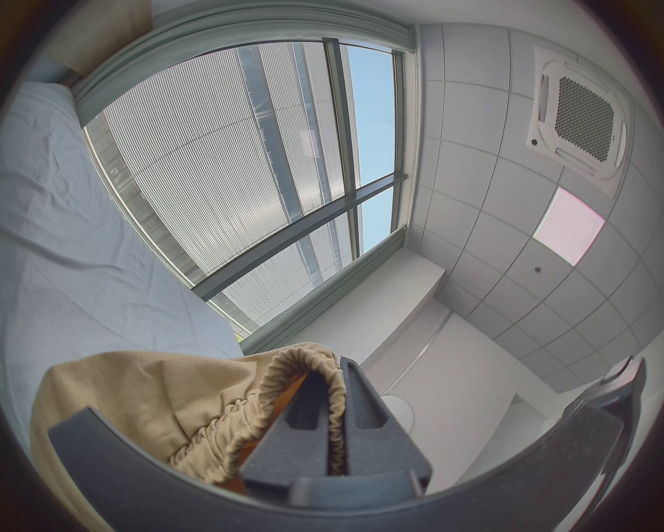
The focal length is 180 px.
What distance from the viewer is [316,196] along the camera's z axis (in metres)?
1.578

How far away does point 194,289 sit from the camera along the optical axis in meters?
1.189

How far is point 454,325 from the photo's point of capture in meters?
2.506

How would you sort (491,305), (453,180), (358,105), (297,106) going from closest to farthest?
(297,106) → (358,105) → (453,180) → (491,305)

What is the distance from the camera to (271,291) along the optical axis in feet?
5.512

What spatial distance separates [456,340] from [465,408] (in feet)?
3.463

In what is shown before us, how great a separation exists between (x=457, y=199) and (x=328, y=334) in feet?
7.061

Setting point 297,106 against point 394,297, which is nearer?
point 297,106

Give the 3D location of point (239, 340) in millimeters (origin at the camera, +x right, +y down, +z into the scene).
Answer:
(-949, 768, 1642)

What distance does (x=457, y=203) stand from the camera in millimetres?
1709

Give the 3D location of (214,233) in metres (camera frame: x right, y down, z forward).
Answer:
(-0.838, -0.234, 1.134)

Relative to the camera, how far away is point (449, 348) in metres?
2.291

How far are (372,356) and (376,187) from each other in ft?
6.366

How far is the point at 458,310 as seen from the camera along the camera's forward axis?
8.332 ft

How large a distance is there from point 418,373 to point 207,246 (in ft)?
9.564

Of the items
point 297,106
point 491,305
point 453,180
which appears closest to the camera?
point 297,106

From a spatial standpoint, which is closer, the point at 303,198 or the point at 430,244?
the point at 303,198

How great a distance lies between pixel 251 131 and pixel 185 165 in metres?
0.467

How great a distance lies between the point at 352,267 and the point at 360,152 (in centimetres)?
128.5

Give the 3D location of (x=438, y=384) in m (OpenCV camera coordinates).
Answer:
(1.519, 1.669, 2.002)

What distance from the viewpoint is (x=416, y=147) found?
65.52 inches

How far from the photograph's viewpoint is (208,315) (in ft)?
3.561

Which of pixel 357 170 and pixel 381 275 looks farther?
pixel 381 275
